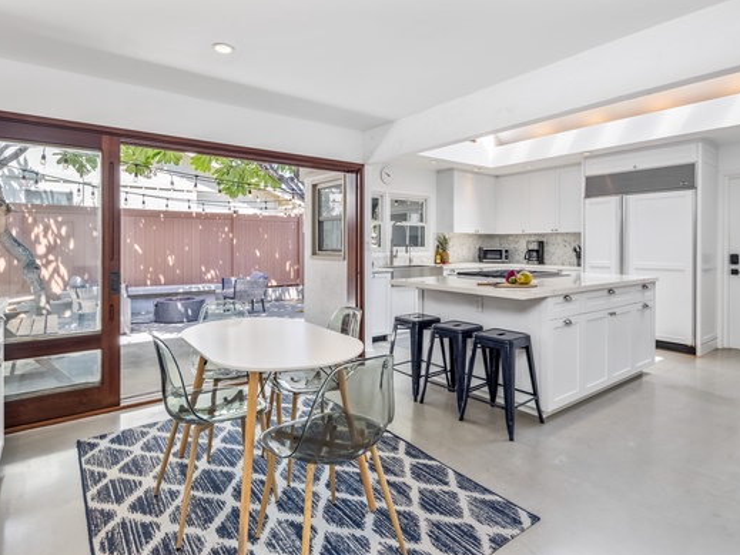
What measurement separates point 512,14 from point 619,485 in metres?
2.61

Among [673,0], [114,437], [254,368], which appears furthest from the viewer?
[114,437]

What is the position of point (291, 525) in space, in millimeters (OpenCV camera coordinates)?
(-355, 1129, 2022)

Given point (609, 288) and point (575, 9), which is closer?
point (575, 9)

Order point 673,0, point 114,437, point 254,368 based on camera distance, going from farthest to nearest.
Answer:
point 114,437 → point 673,0 → point 254,368

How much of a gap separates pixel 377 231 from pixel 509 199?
238cm

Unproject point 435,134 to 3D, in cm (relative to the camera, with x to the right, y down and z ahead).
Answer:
(60, -129, 400)

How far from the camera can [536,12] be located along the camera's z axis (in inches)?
94.4

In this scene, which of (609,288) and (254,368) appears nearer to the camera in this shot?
(254,368)

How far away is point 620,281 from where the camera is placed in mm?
3699

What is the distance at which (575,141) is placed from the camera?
560cm

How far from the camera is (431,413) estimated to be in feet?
11.1

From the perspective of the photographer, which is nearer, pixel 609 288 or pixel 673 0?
pixel 673 0

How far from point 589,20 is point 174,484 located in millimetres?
3411

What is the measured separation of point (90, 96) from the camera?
10.7 feet

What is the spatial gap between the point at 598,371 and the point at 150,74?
4.13 metres

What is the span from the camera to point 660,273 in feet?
17.2

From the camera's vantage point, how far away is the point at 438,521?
2041mm

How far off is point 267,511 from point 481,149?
18.7 ft

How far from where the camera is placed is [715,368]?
176 inches

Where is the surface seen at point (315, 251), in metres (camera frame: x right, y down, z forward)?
(-0.70, -0.33, 5.78)

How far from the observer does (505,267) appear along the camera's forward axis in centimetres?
710

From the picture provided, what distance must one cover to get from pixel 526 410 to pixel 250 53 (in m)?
3.17
